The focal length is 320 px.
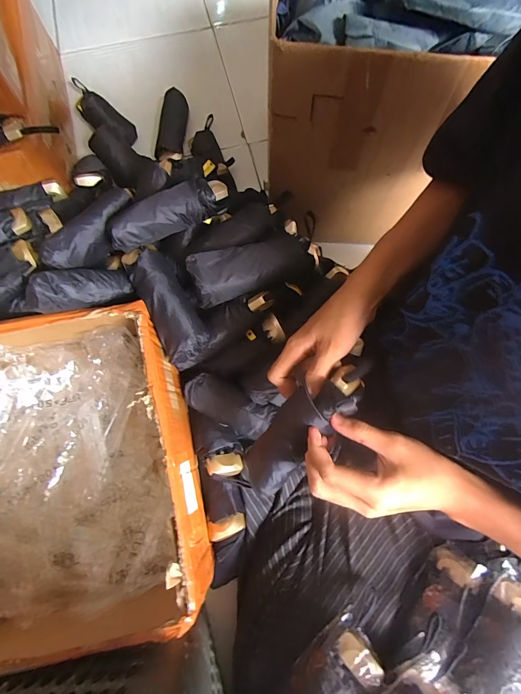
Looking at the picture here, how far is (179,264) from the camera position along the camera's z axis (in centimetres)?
47.6

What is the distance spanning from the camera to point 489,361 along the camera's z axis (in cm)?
24.1

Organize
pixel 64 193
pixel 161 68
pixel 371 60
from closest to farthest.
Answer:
1. pixel 371 60
2. pixel 64 193
3. pixel 161 68

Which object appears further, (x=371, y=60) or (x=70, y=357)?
(x=70, y=357)

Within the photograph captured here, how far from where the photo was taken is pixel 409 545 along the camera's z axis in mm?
402

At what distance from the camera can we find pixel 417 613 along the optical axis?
0.377 meters

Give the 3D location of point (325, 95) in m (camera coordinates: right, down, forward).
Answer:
(0.077, -0.296, 0.382)

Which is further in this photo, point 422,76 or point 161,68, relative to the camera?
point 161,68

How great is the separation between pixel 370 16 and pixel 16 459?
30.08 inches

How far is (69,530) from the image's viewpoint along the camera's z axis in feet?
1.595

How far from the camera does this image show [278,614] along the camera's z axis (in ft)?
1.295

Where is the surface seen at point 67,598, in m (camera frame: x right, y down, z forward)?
(-0.277, 0.360, 0.465)

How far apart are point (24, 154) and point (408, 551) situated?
785 mm

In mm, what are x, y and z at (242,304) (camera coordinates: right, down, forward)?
(-23, -56, 429)

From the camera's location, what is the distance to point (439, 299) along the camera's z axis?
0.839ft

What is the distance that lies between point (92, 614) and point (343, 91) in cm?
70.0

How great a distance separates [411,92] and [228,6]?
2.868ft

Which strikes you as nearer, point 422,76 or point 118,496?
point 422,76

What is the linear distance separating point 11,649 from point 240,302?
18.48 inches

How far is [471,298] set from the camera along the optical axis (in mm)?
236

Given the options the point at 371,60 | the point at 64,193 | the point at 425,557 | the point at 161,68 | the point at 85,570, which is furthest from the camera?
the point at 161,68

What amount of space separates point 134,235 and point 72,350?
25.7 centimetres

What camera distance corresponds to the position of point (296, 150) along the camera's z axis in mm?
461
